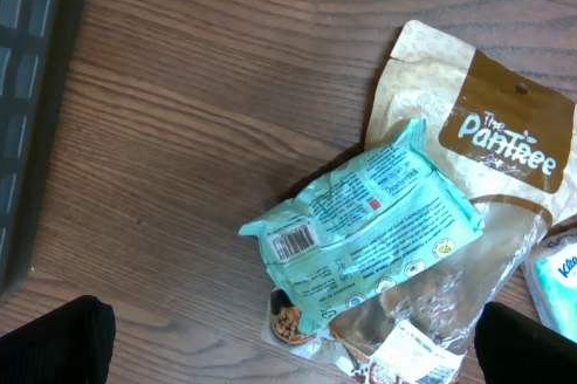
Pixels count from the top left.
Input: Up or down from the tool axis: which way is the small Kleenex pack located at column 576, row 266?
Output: down
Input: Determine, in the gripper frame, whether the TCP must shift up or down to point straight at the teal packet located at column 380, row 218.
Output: down
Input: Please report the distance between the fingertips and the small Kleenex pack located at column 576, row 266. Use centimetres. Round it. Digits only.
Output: 21
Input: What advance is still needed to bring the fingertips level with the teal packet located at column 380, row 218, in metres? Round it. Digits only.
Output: 0.11
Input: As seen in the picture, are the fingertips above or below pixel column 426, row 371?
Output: above
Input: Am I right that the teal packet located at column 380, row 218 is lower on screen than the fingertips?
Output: no
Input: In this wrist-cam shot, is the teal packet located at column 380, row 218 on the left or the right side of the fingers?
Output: right
